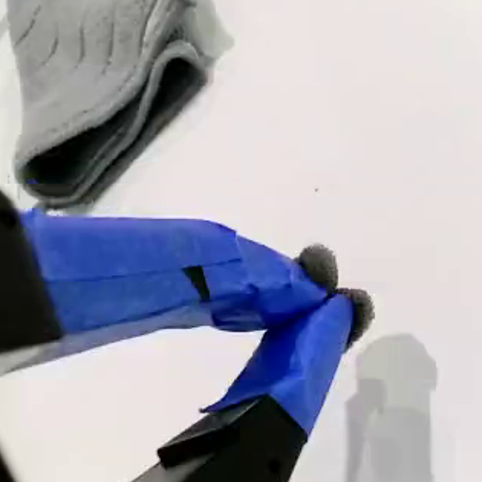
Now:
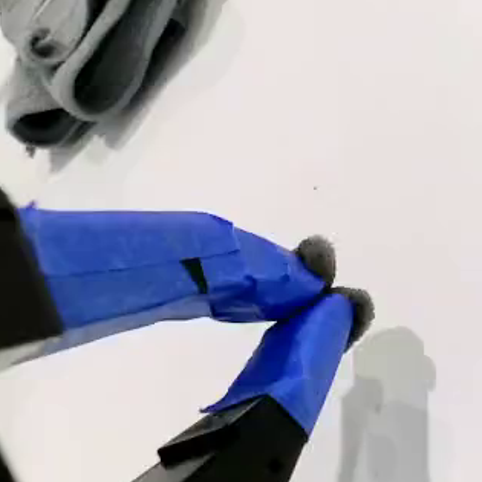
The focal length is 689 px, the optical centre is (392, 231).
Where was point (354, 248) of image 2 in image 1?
[355, 252]
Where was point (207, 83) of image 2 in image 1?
[207, 92]
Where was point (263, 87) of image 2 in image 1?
[263, 95]
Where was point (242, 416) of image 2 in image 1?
on the gripper
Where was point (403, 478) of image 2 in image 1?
[407, 479]
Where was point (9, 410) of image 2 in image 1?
[18, 420]
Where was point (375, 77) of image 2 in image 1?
[373, 82]
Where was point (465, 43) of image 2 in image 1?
[461, 47]
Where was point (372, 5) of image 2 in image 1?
[369, 11]
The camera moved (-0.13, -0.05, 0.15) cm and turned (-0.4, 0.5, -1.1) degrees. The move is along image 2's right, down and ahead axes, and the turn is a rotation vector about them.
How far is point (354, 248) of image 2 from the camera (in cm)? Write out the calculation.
Match in image 1: (355, 252)
Lens distortion: small
Without the rotation = (355, 252) rotated by (0.4, -0.5, 1.1) degrees = (349, 246)
Parallax in x = 349 - 354 = -5 px, too small to triangulate
Depth by eye ≈ 17.2 cm
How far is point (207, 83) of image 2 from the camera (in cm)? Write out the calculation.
Match in image 1: (207, 92)
Lens distortion: small
Without the rotation = (207, 92) rotated by (0.4, -0.5, 1.1) degrees = (203, 83)
Parallax in x = 203 - 207 = -4 px, too small to triangulate
Depth by eye ≈ 22.5 cm
